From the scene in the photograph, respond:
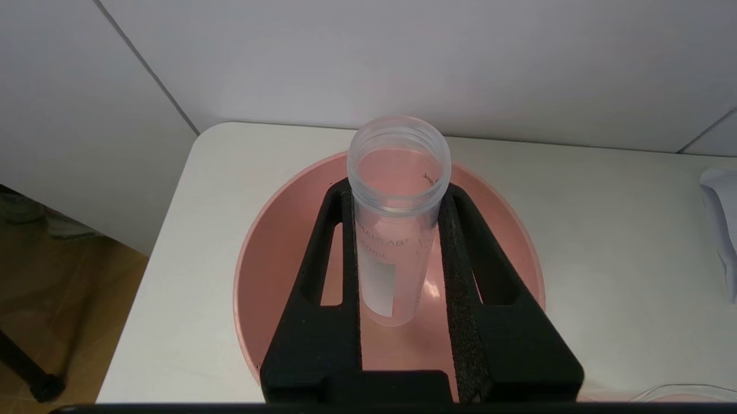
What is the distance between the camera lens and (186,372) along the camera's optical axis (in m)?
0.238

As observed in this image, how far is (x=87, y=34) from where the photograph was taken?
0.798 ft

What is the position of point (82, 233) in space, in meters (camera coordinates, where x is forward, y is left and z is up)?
(1.069, 0.820, -0.086)

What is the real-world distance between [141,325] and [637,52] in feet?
1.160

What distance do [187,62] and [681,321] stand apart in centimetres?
37.0

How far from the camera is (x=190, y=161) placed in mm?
307

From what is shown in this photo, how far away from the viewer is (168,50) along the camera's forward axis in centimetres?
24.8

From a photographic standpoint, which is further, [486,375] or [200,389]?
[200,389]

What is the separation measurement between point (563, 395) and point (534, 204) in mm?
230

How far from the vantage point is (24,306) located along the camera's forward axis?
103.7cm

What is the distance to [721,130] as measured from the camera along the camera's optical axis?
0.259 meters

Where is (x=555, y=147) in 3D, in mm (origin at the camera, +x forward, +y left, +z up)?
(294, -151, 45)

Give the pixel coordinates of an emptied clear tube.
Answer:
(397, 229)

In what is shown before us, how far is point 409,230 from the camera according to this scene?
119 millimetres

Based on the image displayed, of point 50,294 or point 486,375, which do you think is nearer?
point 486,375

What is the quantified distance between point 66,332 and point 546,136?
1250mm

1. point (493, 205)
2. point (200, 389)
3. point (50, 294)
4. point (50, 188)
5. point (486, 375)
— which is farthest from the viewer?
point (50, 294)

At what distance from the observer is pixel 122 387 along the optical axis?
0.776 ft
